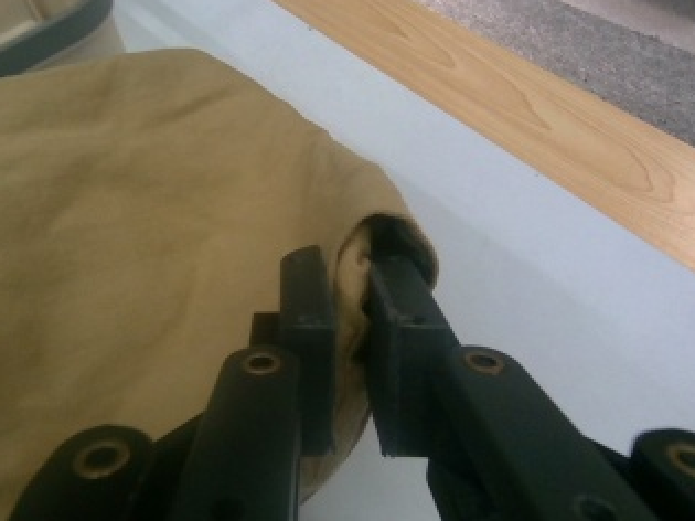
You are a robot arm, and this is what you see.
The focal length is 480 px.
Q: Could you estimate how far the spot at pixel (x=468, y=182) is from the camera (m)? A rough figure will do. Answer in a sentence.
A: The spot at pixel (x=468, y=182) appears at a camera distance of 0.28 metres.
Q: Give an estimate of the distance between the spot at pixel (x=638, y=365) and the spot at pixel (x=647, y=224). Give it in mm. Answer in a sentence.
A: Going straight from the spot at pixel (x=638, y=365) to the spot at pixel (x=647, y=224) covers 98 millimetres.
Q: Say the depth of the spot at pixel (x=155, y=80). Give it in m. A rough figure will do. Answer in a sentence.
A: The distance from the camera to the spot at pixel (x=155, y=80) is 0.18 metres.
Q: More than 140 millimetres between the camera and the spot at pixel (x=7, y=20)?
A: Yes
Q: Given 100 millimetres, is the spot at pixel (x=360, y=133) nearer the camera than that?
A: No
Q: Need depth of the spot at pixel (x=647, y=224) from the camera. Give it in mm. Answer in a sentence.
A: The camera is separated from the spot at pixel (x=647, y=224) by 286 millimetres.
